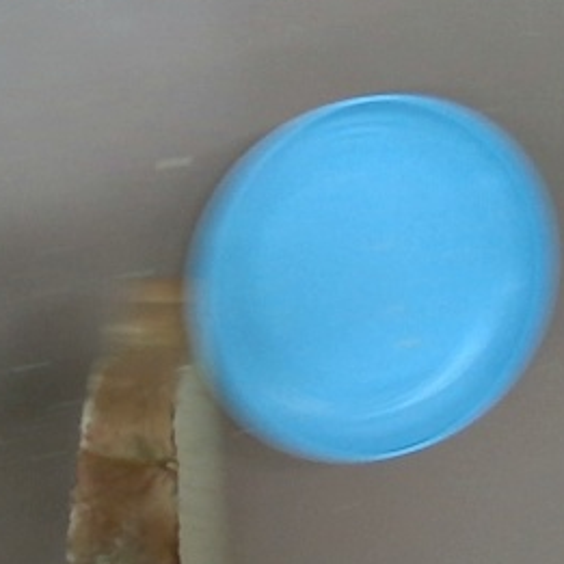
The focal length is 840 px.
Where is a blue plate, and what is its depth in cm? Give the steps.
Position in the image: (374, 260)
Endpoints: (191, 278), (554, 278)
Size in pixels = 554 - 191 = 363 px
Real size ≈ 20.5 cm
Distance = focal length * real size / size in pixels = 840 * 20.5 / 363 = 47.4 cm
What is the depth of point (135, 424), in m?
0.145
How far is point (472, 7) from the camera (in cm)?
44.2
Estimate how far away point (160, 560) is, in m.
0.122
